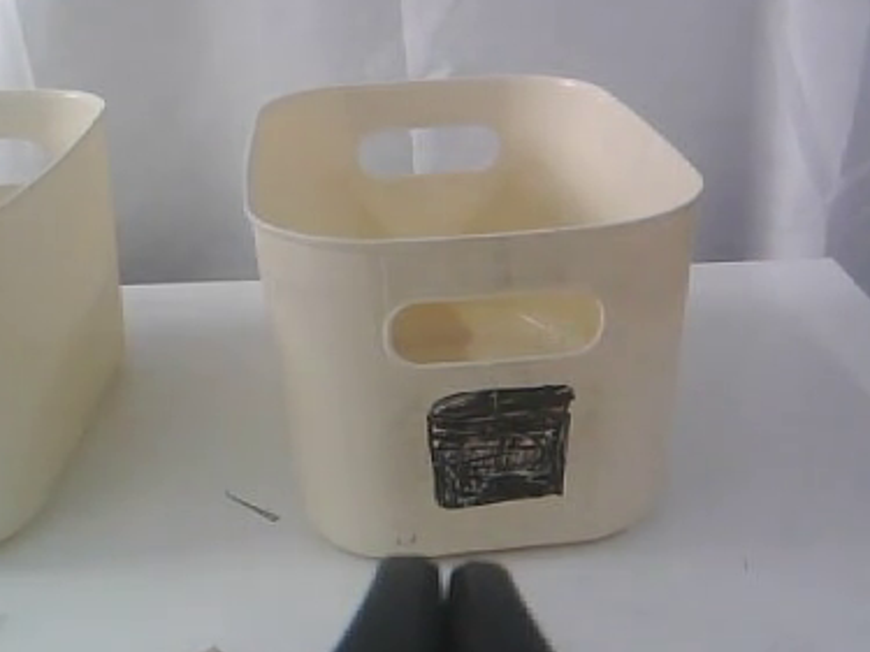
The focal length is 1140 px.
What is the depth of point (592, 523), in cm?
45.2
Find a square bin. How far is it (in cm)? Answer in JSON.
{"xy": [472, 284], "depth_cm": 38.1}
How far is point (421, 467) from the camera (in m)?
0.422
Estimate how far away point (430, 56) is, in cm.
74.5
